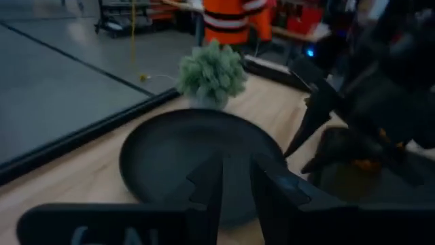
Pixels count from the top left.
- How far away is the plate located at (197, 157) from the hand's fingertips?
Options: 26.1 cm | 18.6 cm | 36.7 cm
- 26.1 cm
